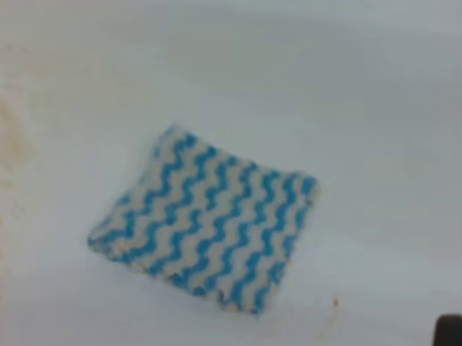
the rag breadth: 10 centimeters
